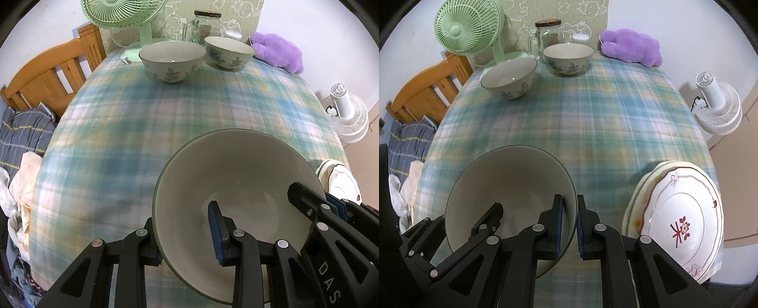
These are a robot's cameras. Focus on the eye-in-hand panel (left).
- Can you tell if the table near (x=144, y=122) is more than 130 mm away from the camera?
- yep
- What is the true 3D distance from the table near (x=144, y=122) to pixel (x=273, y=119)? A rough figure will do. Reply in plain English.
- The straight-line distance between the table near (x=144, y=122) and pixel (x=273, y=119) is 232 mm.
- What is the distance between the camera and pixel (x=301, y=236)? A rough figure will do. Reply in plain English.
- Pixel (x=301, y=236) lies at roughly 81 mm from the camera.
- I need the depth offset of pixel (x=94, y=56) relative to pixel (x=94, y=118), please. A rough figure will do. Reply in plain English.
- The depth gap between pixel (x=94, y=118) and the farther pixel (x=94, y=56) is 163 mm.
